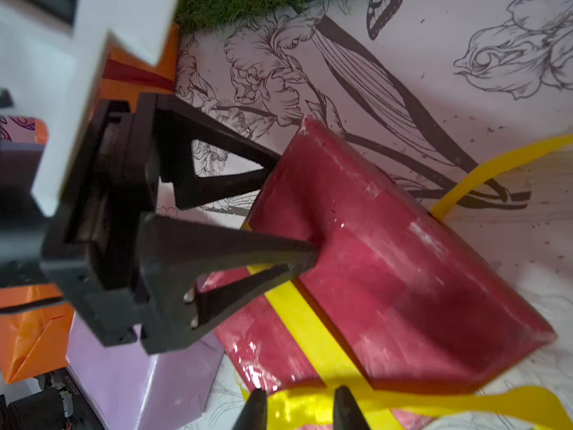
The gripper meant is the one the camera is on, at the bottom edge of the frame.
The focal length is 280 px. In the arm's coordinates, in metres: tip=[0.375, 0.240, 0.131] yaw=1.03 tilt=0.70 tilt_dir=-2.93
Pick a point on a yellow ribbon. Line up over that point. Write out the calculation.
Yellow ribbon: pixel (308, 320)
Where the gripper would land: (346, 362)
Offset right in the image ≈ -0.020 m
Offset up in the image ≈ 0.015 m
Image right, in the arm's axes = (cos(yaw), sin(yaw)) = (cos(1.03), sin(1.03)) = (0.515, 0.857)
Image up, in the arm's axes = (-sin(yaw), cos(yaw)) = (-0.857, 0.515)
Move = offset right × image right + offset up × image up = -0.020 × (0.515, 0.857) + 0.015 × (-0.857, 0.515) = (-0.023, -0.009) m
New position = tip + move = (0.375, 0.240) + (-0.023, -0.009) = (0.352, 0.231) m
Distance to move = √((-0.023)² + (-0.009)²) = 0.025 m
Lined up before the move (within 0.02 m)? 0.025 ≥ 0.02, so no
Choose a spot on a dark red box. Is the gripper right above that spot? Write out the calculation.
Dark red box: pixel (404, 268)
Where the gripper would land: (346, 362)
Offset right in the image ≈ 0.027 m
Offset up in the image ≈ 0.042 m
Image right, in the arm's axes = (cos(yaw), sin(yaw)) = (cos(1.03), sin(1.03)) = (0.515, 0.857)
Image up, in the arm's axes = (-sin(yaw), cos(yaw)) = (-0.857, 0.515)
Move = offset right × image right + offset up × image up = 0.027 × (0.515, 0.857) + 0.042 × (-0.857, 0.515) = (-0.022, 0.045) m
New position = tip + move = (0.375, 0.240) + (-0.022, 0.045) = (0.353, 0.285) m
Distance to move = √((-0.022)² + 0.045²) = 0.050 m
Lined up (within 0.02 m)? 0.050 ≥ 0.02, so no
